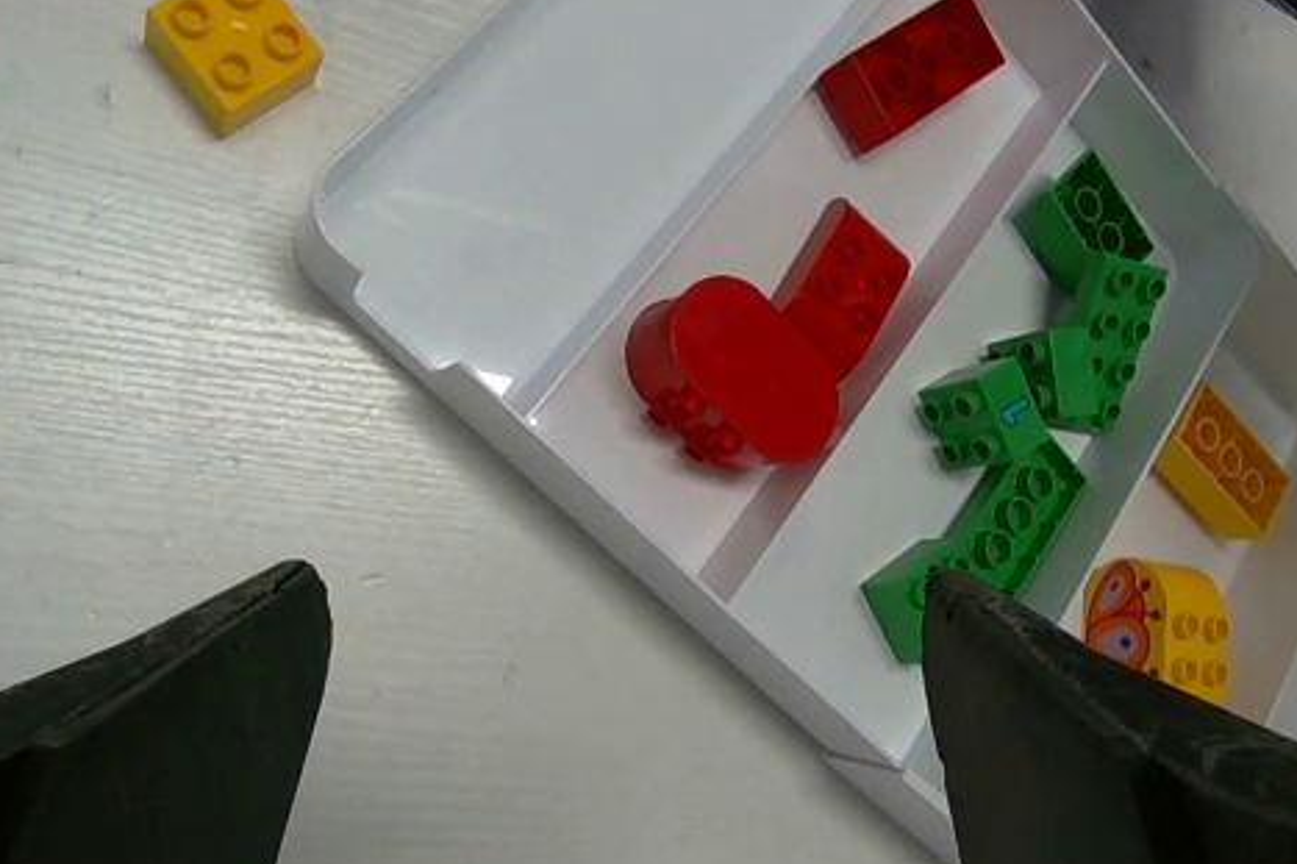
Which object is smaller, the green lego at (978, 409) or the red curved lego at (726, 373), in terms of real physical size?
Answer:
the green lego
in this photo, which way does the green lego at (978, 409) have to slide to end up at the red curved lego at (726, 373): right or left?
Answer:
left
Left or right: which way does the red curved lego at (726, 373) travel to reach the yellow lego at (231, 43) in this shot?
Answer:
left
